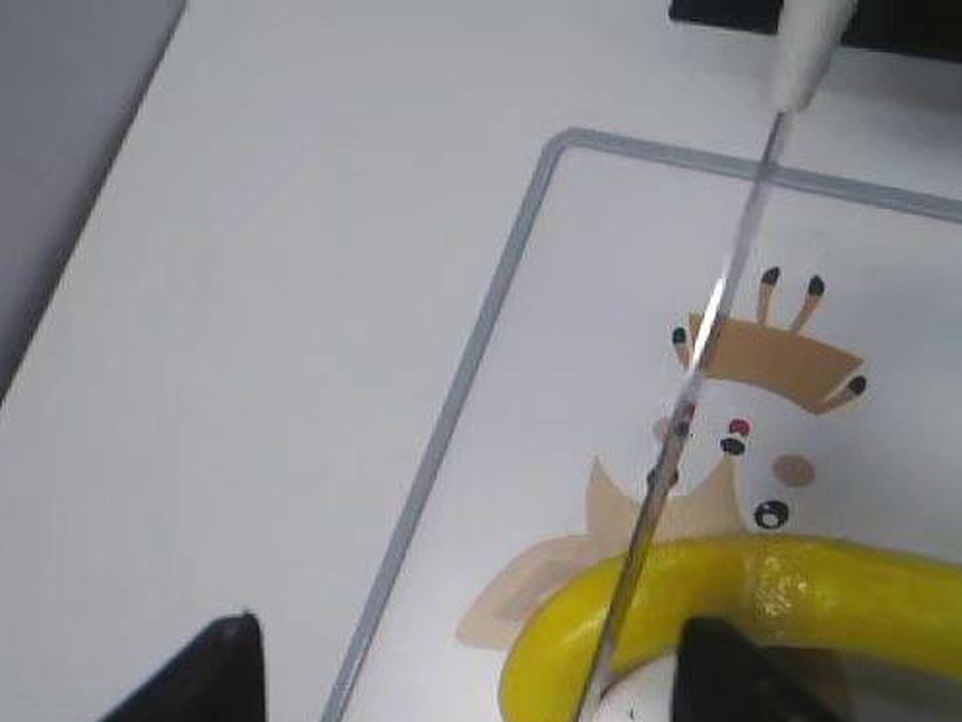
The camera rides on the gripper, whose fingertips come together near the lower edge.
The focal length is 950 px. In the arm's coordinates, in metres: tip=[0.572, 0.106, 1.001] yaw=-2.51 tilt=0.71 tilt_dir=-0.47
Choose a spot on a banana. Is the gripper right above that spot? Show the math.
Banana: pixel (802, 591)
Where the gripper would land: (696, 695)
Offset right in the picture: about 0.037 m
Offset up in the picture: about 0.031 m
Picture right, in the arm's axes = (cos(yaw), sin(yaw)) = (cos(-2.51), sin(-2.51)) = (-0.807, -0.590)
Picture up, in the arm's axes = (-sin(yaw), cos(yaw)) = (0.590, -0.807)
Move = offset right * picture right + offset up * picture up = 0.037 * (-0.807, -0.590) + 0.031 * (0.590, -0.807) = (-0.012, -0.047) m
Goal = tip + move = (0.572, 0.106) + (-0.012, -0.047) = (0.560, 0.059) m
Distance to move = sqrt((-0.012)^2 + (-0.047)^2) = 0.049 m
Lined up (within 0.02 m)? 0.049 >= 0.02, so no
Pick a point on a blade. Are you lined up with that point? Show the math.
Blade: pixel (750, 217)
Where the gripper would land: (696, 695)
Offset right in the picture: about 0.029 m
Offset up in the picture: about 0.176 m
Picture right, in the arm's axes = (cos(yaw), sin(yaw)) = (cos(-2.51), sin(-2.51)) = (-0.807, -0.590)
Picture up, in the arm's axes = (-sin(yaw), cos(yaw)) = (0.590, -0.807)
Move = offset right * picture right + offset up * picture up = 0.029 * (-0.807, -0.590) + 0.176 * (0.590, -0.807) = (0.080, -0.159) m
Goal = tip + move = (0.572, 0.106) + (0.080, -0.159) = (0.652, -0.053) m
Distance to move = sqrt(0.080^2 + (-0.159)^2) = 0.178 m
Lined up (within 0.02 m)? 0.178 >= 0.02, so no
